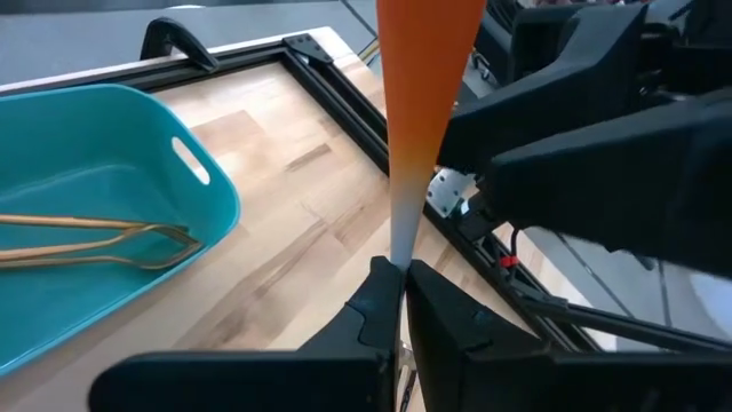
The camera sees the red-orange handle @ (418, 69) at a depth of 3 inches.
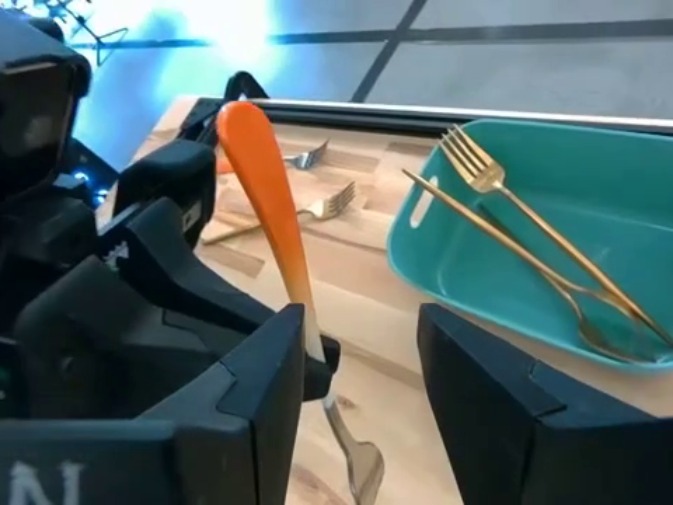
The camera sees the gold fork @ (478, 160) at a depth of 14 inches.
